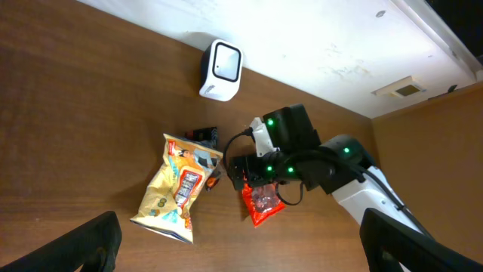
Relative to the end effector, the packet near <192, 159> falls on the left.
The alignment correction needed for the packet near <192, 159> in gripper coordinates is 9.7 cm left and 17.5 cm down.
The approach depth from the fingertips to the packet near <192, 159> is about 33.3 cm.
